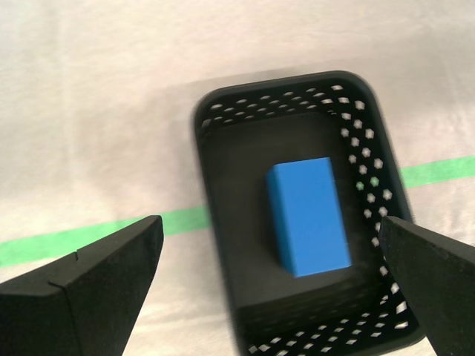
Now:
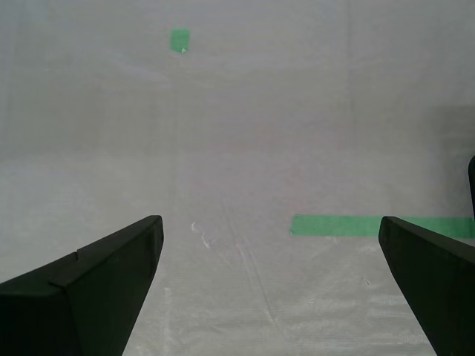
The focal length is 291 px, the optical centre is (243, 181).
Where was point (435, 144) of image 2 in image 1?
[164, 130]
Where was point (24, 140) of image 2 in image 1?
out of view
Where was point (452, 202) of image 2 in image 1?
[187, 191]
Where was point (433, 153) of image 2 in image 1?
[162, 140]
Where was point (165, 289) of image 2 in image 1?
out of view
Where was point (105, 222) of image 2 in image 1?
out of view
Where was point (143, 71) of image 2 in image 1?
out of view
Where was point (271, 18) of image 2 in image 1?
out of view
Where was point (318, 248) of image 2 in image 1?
hidden
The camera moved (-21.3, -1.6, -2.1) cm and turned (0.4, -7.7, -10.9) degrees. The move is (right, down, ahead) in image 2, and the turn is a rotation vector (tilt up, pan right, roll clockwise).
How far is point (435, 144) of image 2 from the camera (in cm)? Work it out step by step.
In image 1: (164, 130)
Lens distortion: small
With the camera's turn undone = (164, 130) rotated by (-0.4, 7.7, 10.9) degrees = (215, 123)
Shift in x = 215 - 435 = -220 px
Pixels from centre = 215 - 243 = -28 px
Depth = (focal length * move right - pixels from centre * move ahead) / shift = (291 * (-21.3) - (-28) * (-2.1)) / (-220) = (-6198.3 - 58.8) / (-220) = -6257.1 / (-220) = 28.4 cm
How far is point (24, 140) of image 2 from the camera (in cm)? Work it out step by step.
In image 1: out of view, so can't triangulate
Depth by eye ~ 28.3 cm
